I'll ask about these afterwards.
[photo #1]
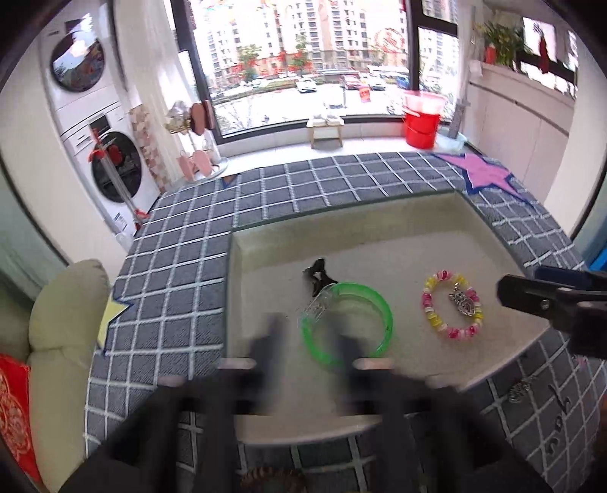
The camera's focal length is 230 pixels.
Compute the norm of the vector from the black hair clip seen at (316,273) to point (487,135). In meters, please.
Approx. 2.031 m.
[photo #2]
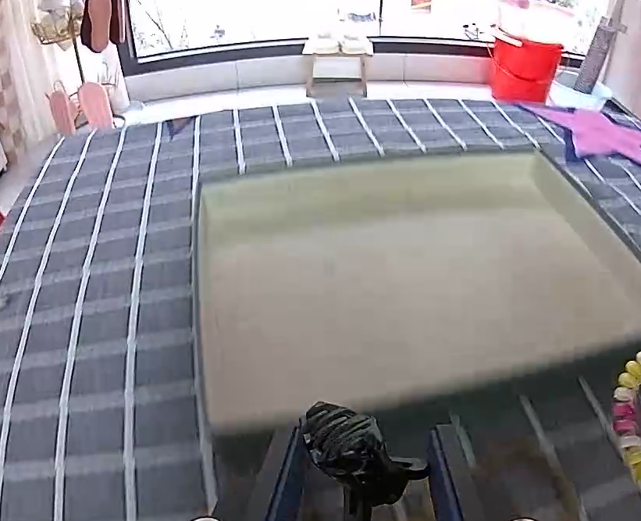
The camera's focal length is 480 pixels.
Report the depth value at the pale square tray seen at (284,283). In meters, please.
Approx. 0.309 m.
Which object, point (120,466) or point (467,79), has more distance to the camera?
Point (467,79).
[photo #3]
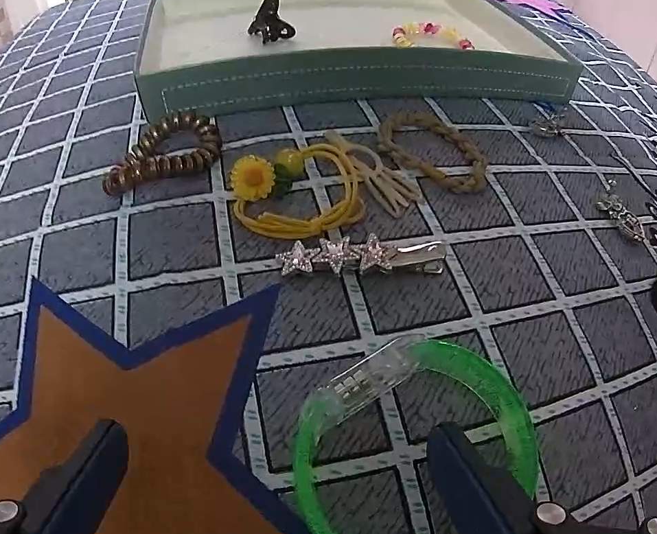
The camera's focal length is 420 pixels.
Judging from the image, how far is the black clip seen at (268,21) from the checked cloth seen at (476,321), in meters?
Approx. 0.238 m.
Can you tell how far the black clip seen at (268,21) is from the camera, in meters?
Approx. 0.257 m.
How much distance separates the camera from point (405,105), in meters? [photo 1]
Approx. 1.445 m.
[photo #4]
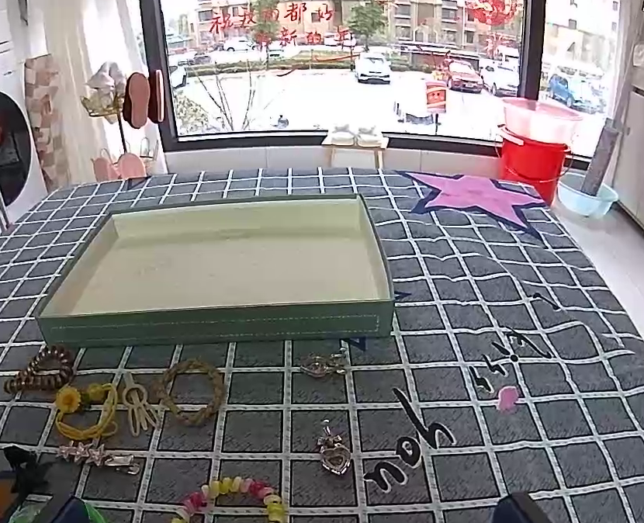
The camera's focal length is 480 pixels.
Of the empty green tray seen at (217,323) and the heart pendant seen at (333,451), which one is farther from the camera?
The empty green tray.
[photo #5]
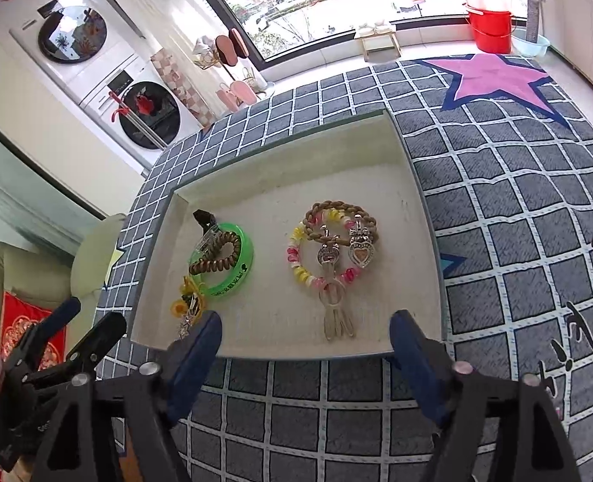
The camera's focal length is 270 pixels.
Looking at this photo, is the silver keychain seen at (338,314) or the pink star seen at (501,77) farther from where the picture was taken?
The pink star.
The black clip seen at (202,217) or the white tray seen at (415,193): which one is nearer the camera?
The white tray.
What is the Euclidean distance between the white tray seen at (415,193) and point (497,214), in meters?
Approx. 0.069 m.
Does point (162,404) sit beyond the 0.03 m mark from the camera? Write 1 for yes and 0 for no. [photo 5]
1
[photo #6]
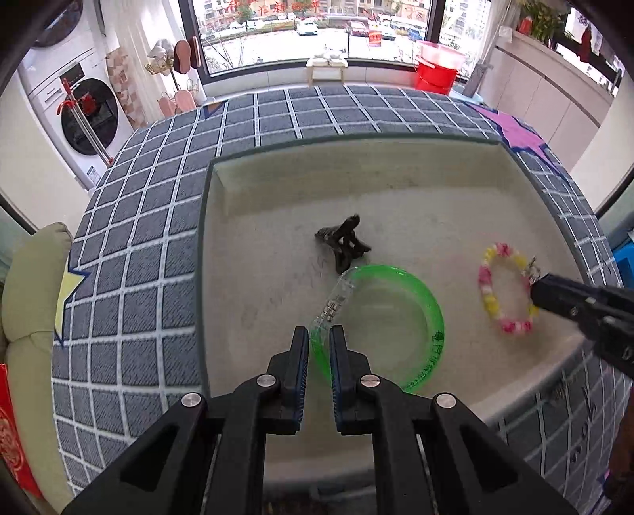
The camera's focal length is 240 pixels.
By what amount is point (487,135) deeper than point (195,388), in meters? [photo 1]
Approx. 1.180 m.
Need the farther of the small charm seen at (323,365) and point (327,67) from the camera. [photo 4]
Point (327,67).
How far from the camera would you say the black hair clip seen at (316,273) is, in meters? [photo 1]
Approx. 0.209 m.
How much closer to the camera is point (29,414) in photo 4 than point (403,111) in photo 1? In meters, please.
1.178 m.
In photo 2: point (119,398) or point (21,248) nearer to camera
Point (119,398).
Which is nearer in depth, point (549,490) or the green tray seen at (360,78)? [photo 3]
Point (549,490).
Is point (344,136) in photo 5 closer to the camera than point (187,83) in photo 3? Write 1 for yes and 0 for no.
0
